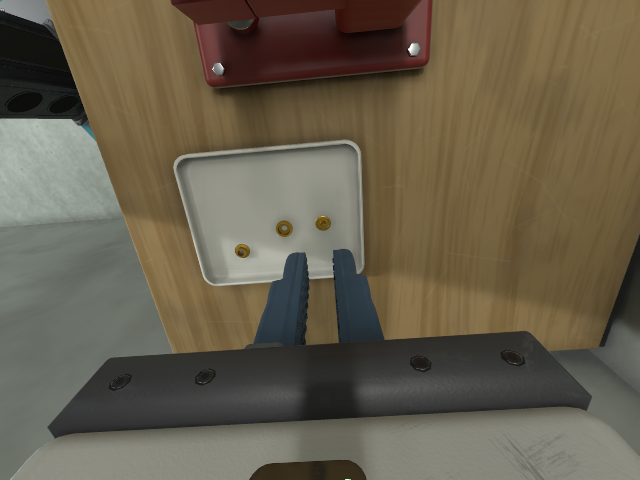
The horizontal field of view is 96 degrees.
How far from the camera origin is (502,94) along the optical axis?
22.0 cm

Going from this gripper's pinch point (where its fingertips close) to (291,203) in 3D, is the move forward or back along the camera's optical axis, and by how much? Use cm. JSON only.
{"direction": "forward", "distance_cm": 8.7}

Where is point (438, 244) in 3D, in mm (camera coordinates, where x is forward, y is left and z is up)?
(268, -110, -4)

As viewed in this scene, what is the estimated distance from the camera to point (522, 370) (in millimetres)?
62

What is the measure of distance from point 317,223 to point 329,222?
0.011m

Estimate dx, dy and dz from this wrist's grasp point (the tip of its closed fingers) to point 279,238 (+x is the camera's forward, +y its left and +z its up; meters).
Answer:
(0.099, 0.037, 0.016)

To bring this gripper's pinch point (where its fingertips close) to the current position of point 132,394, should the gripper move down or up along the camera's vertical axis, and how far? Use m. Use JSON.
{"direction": "down", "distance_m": 0.020}

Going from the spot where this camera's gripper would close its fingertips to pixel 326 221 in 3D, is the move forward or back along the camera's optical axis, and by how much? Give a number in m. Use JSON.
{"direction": "forward", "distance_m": 0.092}

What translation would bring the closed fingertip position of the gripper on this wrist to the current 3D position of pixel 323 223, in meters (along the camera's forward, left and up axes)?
(0.086, -0.003, 0.029)

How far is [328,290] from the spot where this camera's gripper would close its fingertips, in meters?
0.130

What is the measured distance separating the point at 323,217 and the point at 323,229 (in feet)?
0.037

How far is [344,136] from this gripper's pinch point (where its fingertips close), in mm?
122

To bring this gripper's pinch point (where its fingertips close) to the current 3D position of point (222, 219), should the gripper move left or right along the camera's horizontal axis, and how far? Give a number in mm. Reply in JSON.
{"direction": "left", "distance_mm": 87}

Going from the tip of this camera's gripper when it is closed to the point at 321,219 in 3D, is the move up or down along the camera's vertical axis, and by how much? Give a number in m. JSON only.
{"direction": "up", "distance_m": 0.033}

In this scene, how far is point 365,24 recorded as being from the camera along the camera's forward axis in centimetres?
17.3

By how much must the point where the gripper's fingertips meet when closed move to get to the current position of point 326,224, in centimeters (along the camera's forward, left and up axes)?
(9.3, -0.5, 2.9)

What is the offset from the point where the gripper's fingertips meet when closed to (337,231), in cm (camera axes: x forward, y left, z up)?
(9.6, -1.5, 2.3)

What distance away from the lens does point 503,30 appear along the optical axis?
0.672 ft

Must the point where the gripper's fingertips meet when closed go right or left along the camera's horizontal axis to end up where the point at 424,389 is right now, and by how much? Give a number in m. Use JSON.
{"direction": "right", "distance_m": 0.021}
